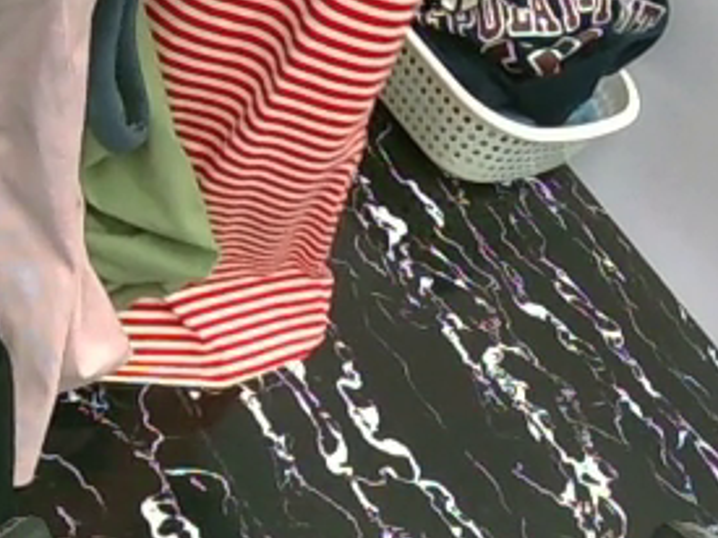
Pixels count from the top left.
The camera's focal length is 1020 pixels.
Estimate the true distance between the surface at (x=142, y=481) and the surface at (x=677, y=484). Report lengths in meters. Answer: about 0.429 meters
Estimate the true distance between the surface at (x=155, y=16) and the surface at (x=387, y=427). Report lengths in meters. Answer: about 0.320 meters
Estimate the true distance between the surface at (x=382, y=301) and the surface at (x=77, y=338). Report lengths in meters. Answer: about 0.279 meters
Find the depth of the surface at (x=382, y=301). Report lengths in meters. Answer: about 0.769 meters
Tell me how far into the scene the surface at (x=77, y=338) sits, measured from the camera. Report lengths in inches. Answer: about 21.6 inches
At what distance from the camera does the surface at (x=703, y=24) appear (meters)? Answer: about 0.912 meters
